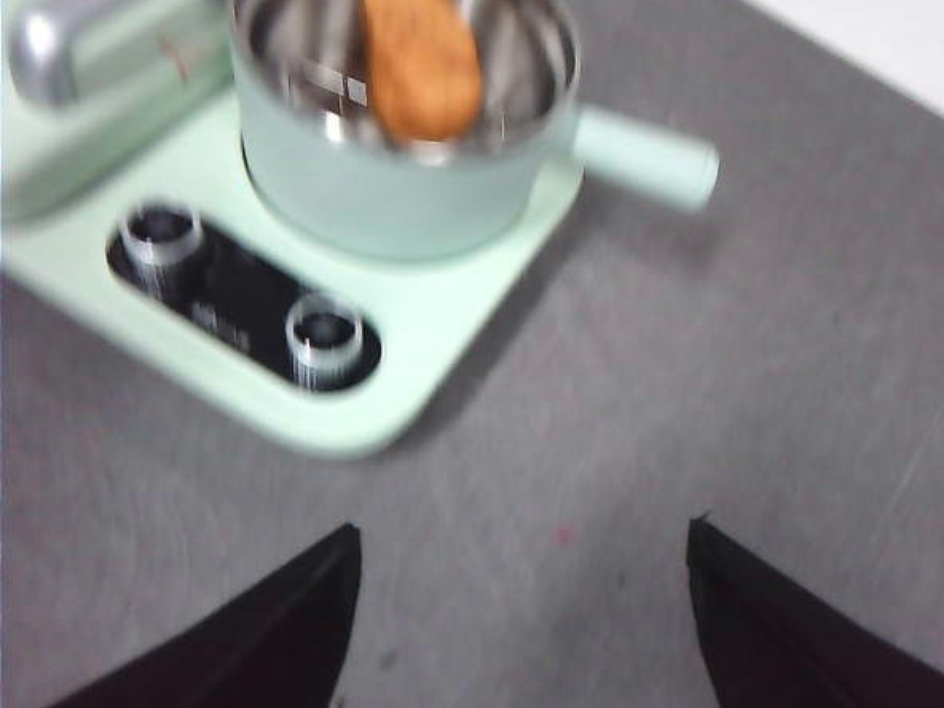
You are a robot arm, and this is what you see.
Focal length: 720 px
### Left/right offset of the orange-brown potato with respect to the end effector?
1.8 inches left

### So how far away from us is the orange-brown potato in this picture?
12.7 inches

